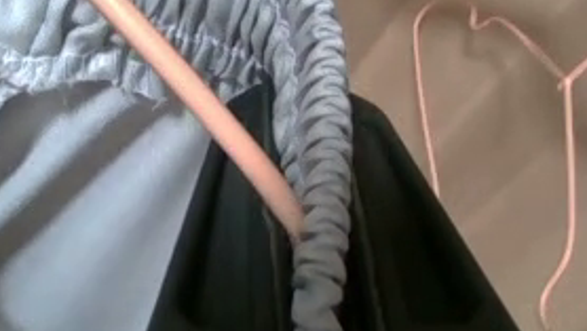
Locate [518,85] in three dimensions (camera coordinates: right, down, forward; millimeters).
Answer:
(202, -73, 632)

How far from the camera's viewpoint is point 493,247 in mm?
743

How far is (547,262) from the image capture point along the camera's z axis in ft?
2.373

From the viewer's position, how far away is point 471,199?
0.717 meters

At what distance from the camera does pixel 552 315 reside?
75.7 cm

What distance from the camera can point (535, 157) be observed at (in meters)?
0.667

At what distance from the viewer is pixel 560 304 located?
0.746 metres

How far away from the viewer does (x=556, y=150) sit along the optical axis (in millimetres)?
659

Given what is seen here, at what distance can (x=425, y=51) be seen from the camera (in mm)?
643

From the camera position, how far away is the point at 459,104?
2.172 feet
